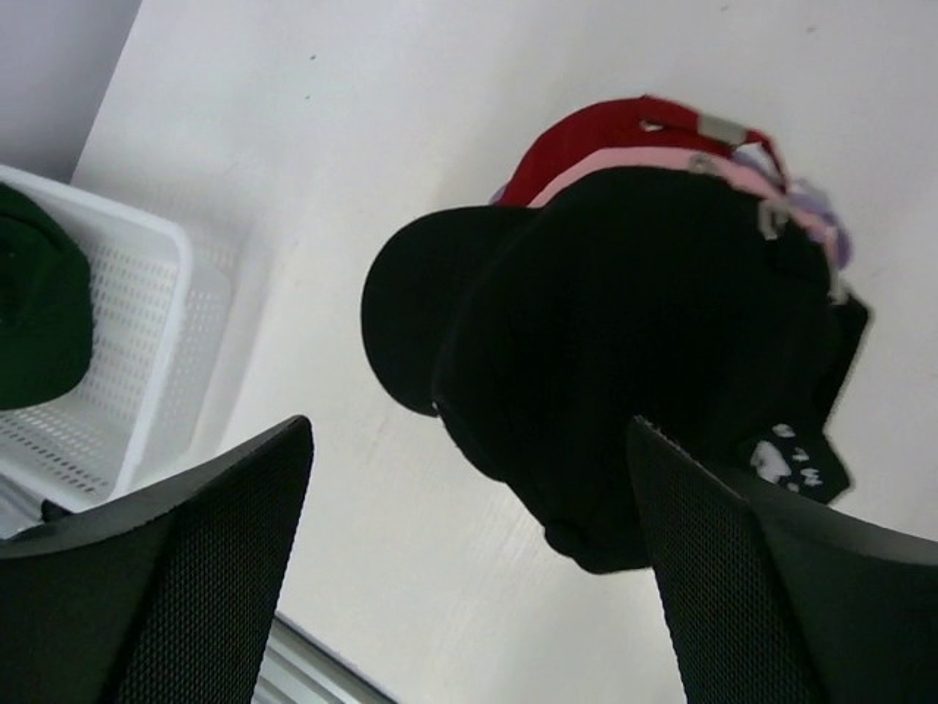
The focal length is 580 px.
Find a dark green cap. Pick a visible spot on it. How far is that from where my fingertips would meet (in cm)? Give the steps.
Where the fingertips would meet: at (466, 417), depth ≈ 14.9 cm
Dark green cap: at (47, 326), depth ≈ 57.1 cm
Ahead = object depth - fingertip depth = 57.1 - 14.9 = 42.2 cm
Right of the fingertips ≈ -42.3 cm
Down from the fingertips ≈ -4.3 cm
Distance = √(ahead² + right² + down²) = √(42.2² + (-42.3)² + (-4.3)²) = 59.9 cm
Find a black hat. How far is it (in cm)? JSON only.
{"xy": [642, 294], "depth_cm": 21.2}
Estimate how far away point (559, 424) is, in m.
0.216
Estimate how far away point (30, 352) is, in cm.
56.6
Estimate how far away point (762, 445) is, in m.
0.225
